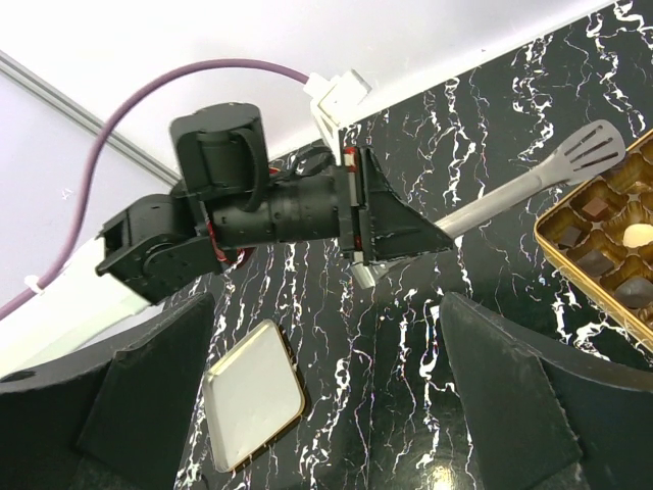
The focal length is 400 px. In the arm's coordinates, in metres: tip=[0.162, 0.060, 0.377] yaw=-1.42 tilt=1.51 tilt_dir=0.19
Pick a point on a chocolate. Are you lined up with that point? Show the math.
Chocolate: at (593, 262)
Where the gripper would land if lowered straight down: (546, 446)
Gap right in the image ≈ 0.101 m
Gap up in the image ≈ 0.159 m
Image right, in the arm's axes = (cos(yaw), sin(yaw)) = (cos(-1.42), sin(-1.42)) = (0.150, -0.989)
Image up, in the arm's axes = (-sin(yaw), cos(yaw)) = (0.989, 0.150)
Move = gap right × image right + gap up × image up = 0.101 × (0.150, -0.989) + 0.159 × (0.989, 0.150) = (0.172, -0.076) m
Goal = tip + move = (0.162, 0.060) + (0.172, -0.076) = (0.334, -0.016) m
Distance to move = √(0.172² + (-0.076)²) = 0.188 m
Lined up (within 0.02 m)? 0.188 ≥ 0.02, so no
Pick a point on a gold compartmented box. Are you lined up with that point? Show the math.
Gold compartmented box: at (579, 234)
Where the gripper would land if lowered straight down: (546, 446)
Gap right in the image ≈ 0.100 m
Gap up in the image ≈ 0.198 m
Image right, in the arm's axes = (cos(yaw), sin(yaw)) = (cos(-1.42), sin(-1.42)) = (0.150, -0.989)
Image up, in the arm's axes = (-sin(yaw), cos(yaw)) = (0.989, 0.150)
Move = gap right × image right + gap up × image up = 0.100 × (0.150, -0.989) + 0.198 × (0.989, 0.150) = (0.211, -0.069) m
Goal = tip + move = (0.162, 0.060) + (0.211, -0.069) = (0.373, -0.009) m
Distance to move = √(0.211² + (-0.069)²) = 0.222 m
Lined up (within 0.02 m)? 0.222 ≥ 0.02, so no
